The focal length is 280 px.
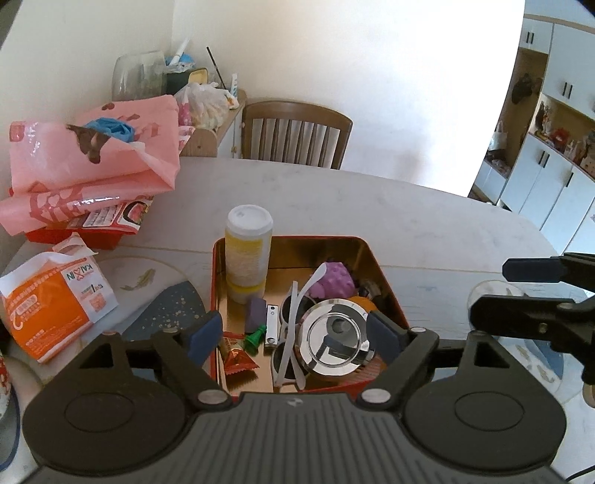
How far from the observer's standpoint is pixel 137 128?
381mm

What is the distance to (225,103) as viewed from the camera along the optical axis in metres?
0.69

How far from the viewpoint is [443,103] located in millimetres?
1065

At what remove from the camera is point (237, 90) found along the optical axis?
1011 mm

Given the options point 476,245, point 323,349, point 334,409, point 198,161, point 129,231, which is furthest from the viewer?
point 198,161

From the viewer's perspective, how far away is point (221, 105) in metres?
0.68

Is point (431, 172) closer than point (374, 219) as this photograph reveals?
No

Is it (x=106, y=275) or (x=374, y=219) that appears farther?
(x=374, y=219)

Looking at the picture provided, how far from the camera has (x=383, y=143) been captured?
1216mm

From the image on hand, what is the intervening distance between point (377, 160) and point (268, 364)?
1.23 metres

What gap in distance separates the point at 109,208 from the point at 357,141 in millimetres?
1164

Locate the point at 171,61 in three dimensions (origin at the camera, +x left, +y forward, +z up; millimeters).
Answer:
(434, 748, 654)

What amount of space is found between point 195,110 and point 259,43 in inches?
23.19

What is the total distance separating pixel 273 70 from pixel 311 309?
42.71 inches

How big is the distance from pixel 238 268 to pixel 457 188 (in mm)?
1541

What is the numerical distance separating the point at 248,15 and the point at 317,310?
114.9 centimetres

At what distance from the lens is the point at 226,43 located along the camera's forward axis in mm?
885

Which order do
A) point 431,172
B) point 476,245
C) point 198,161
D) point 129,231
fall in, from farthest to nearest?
point 431,172 > point 198,161 > point 476,245 > point 129,231

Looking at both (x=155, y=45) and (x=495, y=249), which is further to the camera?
(x=155, y=45)

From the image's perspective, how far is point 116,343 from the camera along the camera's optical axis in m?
0.08

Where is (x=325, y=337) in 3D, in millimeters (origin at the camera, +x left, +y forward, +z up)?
(-27, 229, -76)

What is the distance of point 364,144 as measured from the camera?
122.2 cm

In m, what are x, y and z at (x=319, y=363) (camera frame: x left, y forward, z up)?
(-0.022, 0.222, -0.098)
